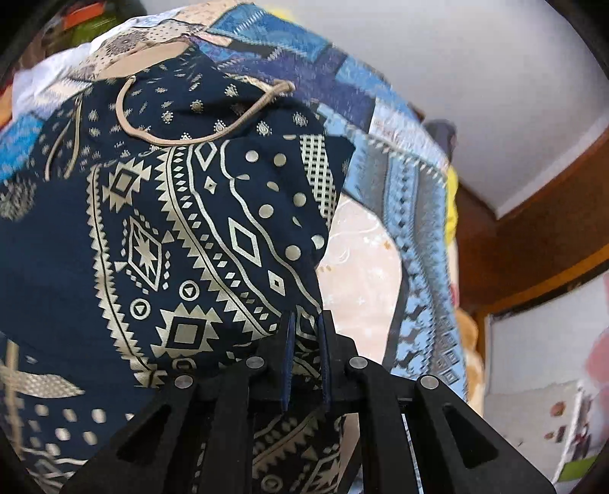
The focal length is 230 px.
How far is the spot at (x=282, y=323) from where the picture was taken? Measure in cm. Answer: The camera is 10.0 cm from the spot at (x=282, y=323).
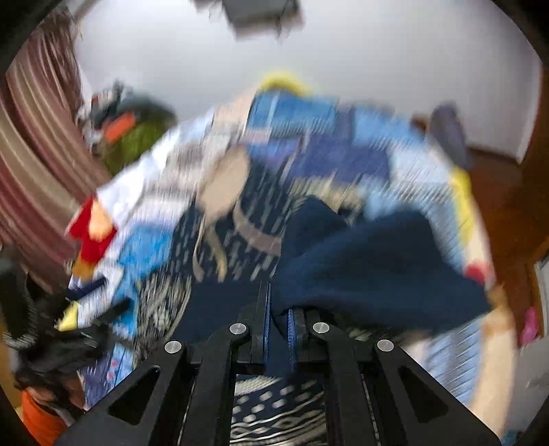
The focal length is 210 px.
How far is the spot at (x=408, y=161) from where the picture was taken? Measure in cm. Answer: The camera is 35.3 cm from the spot at (x=408, y=161).
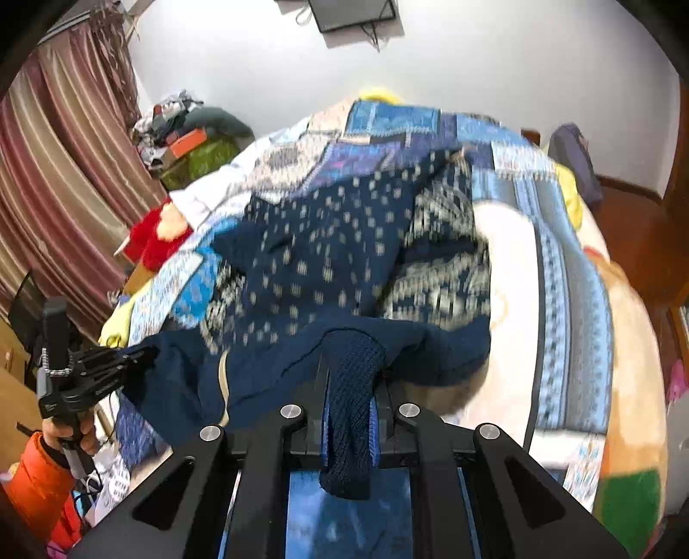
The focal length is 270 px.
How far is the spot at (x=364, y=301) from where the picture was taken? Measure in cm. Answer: The camera is 25.9 cm from the spot at (x=364, y=301).
